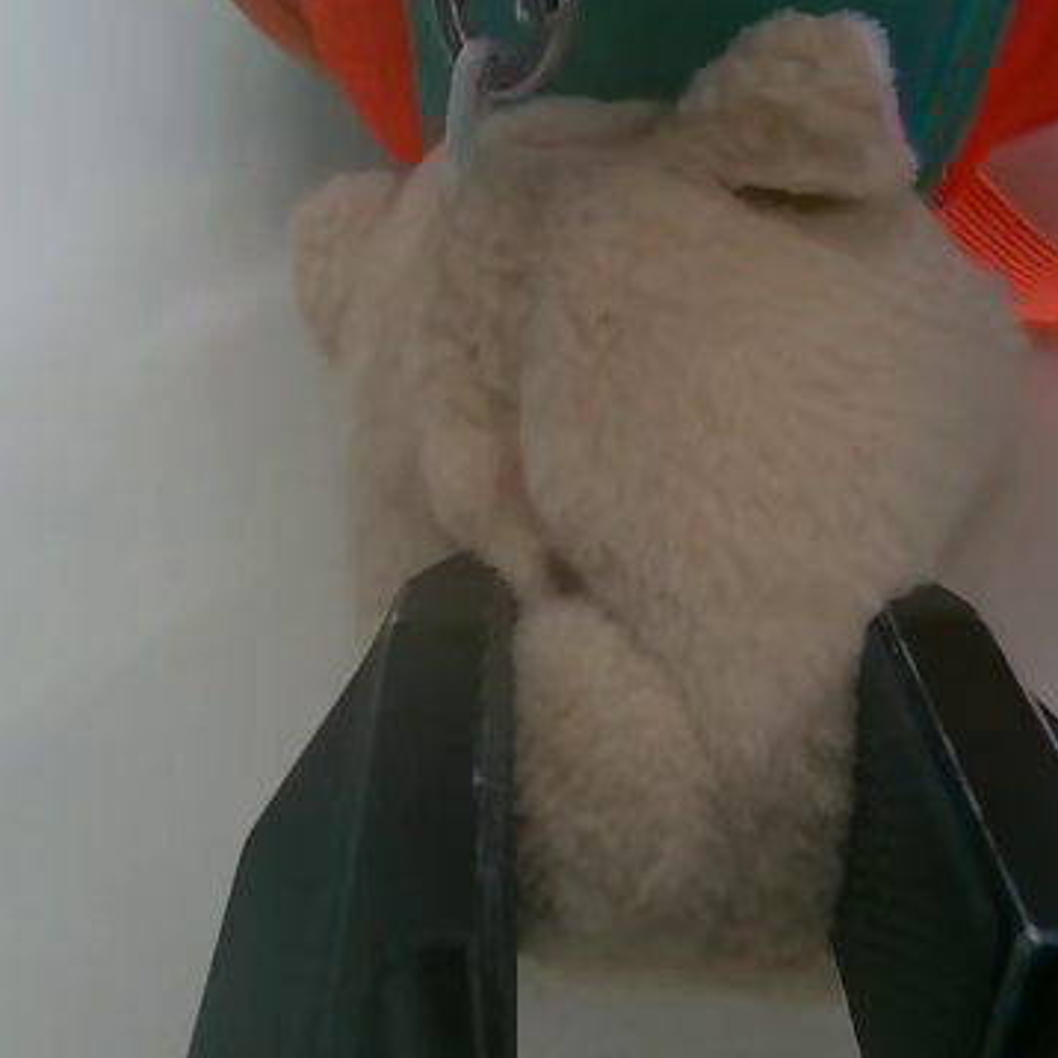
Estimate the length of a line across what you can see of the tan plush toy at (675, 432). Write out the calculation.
True size ≈ 6.7 cm
Endpoints: (562, 99), (835, 899)
Size in the image = √((835 − 562)² + (899 − 99)²) = 845 px
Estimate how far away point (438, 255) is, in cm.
9.6
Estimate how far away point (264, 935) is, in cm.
6.4
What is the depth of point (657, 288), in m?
0.088
